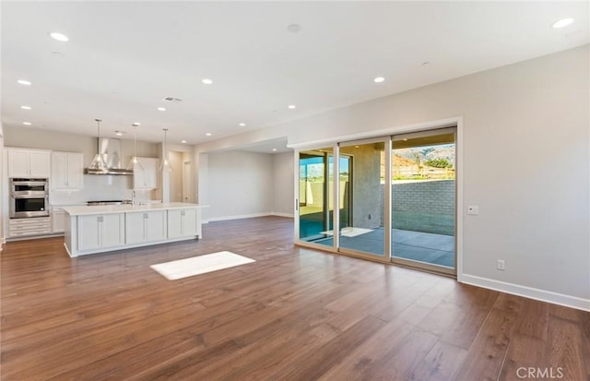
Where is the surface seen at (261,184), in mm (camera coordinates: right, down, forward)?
(-1519, -291, 12414)

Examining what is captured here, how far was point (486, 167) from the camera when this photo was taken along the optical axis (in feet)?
12.4

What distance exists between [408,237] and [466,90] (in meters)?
2.64

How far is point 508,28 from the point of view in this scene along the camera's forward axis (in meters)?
2.75

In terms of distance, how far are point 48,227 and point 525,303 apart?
1021 centimetres

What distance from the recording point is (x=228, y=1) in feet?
7.62

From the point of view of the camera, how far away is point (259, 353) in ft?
7.58

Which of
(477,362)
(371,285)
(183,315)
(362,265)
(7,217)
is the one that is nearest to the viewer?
(477,362)

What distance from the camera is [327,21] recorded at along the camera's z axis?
8.59 ft

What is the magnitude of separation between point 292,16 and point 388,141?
9.92 feet

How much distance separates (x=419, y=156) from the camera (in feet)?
15.6

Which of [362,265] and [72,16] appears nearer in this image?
[72,16]

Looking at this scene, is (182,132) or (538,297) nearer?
(538,297)

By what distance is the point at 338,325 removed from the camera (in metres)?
2.77

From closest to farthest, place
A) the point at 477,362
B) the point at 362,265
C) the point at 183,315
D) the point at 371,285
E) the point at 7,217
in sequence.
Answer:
the point at 477,362 < the point at 183,315 < the point at 371,285 < the point at 362,265 < the point at 7,217

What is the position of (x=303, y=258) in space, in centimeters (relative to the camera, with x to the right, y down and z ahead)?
(17, 132, 532)

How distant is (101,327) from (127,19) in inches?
118

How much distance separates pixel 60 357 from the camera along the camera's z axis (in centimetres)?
226

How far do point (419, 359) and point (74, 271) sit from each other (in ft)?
16.9

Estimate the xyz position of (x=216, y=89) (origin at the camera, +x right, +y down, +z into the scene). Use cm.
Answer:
(-130, -165, 452)

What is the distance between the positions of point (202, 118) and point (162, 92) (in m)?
1.80

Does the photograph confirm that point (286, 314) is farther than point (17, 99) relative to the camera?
No

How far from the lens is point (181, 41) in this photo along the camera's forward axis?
2963mm
